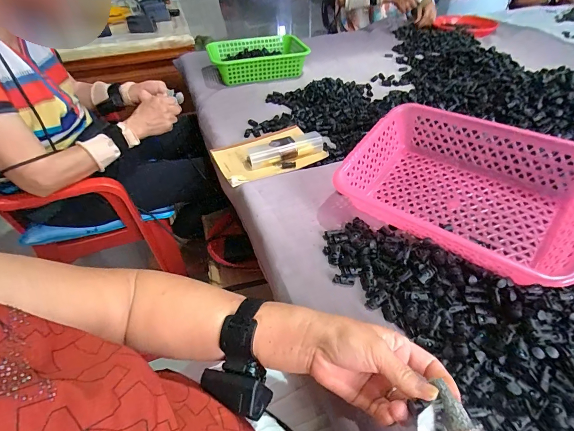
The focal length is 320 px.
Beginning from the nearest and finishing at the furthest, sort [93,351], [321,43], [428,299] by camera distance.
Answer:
[93,351]
[428,299]
[321,43]

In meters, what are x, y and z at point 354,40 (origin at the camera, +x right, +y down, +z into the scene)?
(0.283, -0.739, 1.361)

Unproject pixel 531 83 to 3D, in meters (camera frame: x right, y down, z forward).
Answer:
(0.451, -0.244, 0.596)

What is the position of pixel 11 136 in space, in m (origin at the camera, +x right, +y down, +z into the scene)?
(-0.480, -0.138, 0.561)

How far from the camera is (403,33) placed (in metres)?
1.35

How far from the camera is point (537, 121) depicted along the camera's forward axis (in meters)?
0.54

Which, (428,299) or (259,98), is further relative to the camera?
(259,98)

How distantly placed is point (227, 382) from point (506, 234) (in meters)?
0.41

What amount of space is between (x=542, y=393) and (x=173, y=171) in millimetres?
814

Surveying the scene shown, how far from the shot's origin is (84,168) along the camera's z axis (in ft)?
2.13

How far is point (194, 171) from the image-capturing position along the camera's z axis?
0.86 m

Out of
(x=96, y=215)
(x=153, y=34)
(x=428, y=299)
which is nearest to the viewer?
(x=428, y=299)

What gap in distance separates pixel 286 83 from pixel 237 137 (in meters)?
0.36

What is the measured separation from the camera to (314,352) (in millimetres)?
301

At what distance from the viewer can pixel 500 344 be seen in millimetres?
348

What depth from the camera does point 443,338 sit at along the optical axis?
14.09 inches

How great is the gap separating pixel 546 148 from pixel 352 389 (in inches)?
16.34

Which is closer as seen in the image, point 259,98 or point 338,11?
point 259,98

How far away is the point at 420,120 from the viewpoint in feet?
1.76

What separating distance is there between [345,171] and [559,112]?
1.233 ft

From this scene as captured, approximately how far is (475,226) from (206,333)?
0.39m

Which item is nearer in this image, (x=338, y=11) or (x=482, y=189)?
(x=482, y=189)

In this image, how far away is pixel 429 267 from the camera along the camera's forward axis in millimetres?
410
